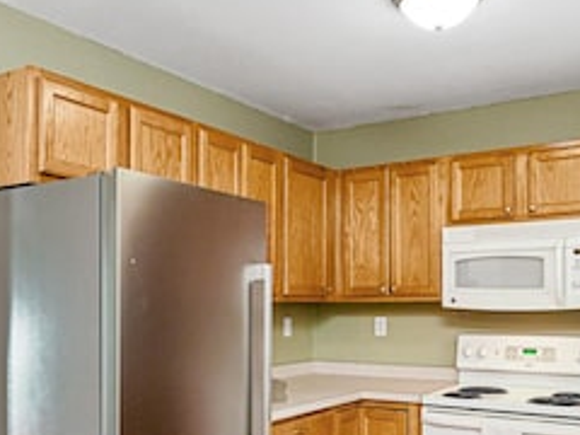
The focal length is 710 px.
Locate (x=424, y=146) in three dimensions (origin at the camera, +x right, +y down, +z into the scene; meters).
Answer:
(0.77, -0.39, 4.33)

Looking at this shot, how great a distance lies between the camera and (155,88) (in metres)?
3.48

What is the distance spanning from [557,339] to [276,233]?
5.14 feet

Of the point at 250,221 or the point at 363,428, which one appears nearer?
the point at 250,221

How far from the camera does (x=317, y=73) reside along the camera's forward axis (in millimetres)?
3625

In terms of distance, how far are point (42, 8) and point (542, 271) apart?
100 inches

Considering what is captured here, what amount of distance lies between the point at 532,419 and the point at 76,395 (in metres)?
2.04

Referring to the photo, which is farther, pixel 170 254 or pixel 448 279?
pixel 448 279

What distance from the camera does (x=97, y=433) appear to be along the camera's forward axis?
2.03m

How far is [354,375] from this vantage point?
14.3ft

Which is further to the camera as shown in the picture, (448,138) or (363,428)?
(448,138)

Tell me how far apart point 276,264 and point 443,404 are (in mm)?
1089

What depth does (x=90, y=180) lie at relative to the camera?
2153mm

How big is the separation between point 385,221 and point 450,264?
1.56 feet

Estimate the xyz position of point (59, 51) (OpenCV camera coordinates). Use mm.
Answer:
(-951, -658, 2961)

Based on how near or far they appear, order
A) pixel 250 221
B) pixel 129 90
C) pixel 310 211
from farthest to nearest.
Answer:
1. pixel 310 211
2. pixel 129 90
3. pixel 250 221

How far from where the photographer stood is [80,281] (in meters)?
2.13

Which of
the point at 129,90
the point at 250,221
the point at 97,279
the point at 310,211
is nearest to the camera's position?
the point at 97,279

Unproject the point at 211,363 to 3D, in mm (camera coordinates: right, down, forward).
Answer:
(-278, 516, 2407)

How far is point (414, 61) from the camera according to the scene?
137 inches

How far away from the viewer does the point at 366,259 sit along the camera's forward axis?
13.5 ft

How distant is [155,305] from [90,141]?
742mm

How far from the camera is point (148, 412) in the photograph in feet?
6.95
